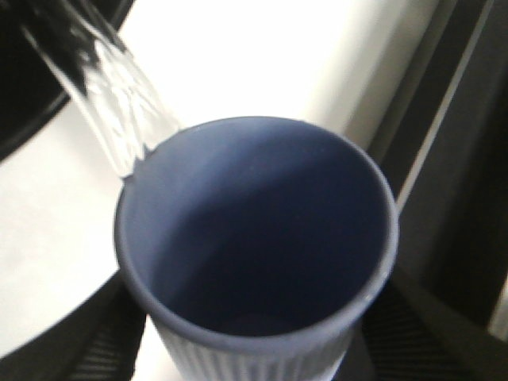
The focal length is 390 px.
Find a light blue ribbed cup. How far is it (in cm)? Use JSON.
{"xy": [256, 229], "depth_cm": 16.8}
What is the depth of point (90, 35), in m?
0.144
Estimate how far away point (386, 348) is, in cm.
7.0
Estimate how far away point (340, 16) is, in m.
0.384
